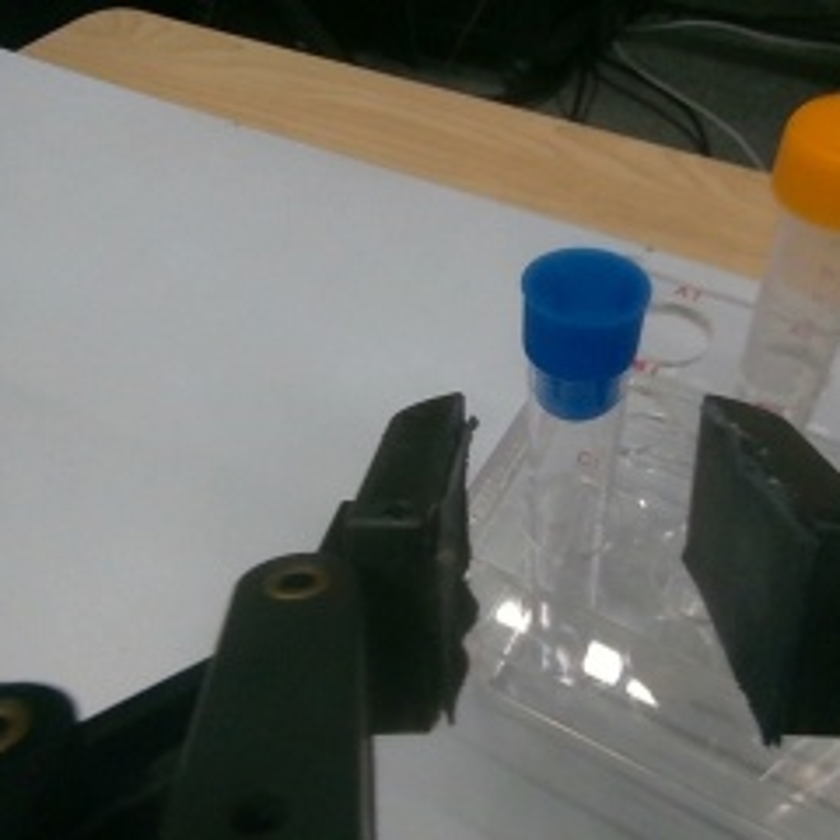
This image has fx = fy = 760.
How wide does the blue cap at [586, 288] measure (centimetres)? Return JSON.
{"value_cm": 1.4}
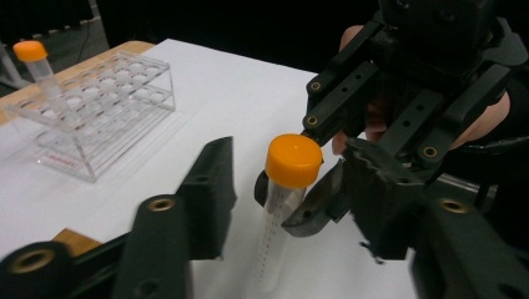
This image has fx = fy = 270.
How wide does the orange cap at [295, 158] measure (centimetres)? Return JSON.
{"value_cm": 2.0}
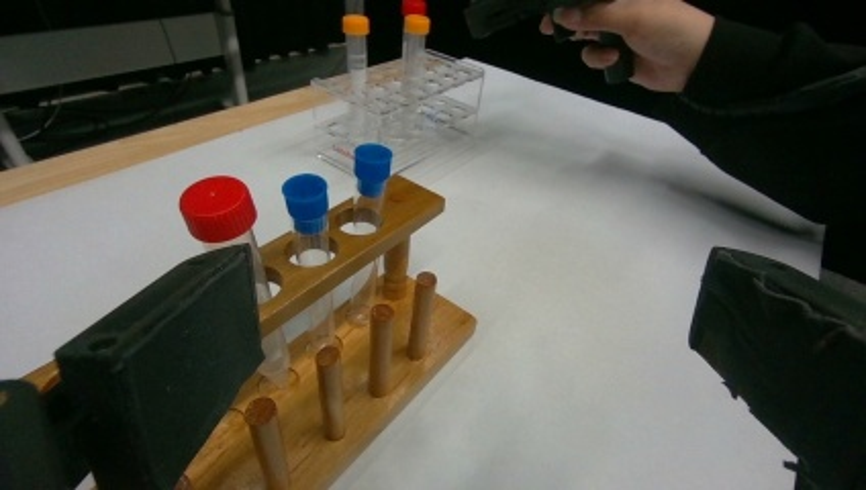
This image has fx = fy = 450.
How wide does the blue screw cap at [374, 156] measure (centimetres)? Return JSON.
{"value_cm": 1.5}
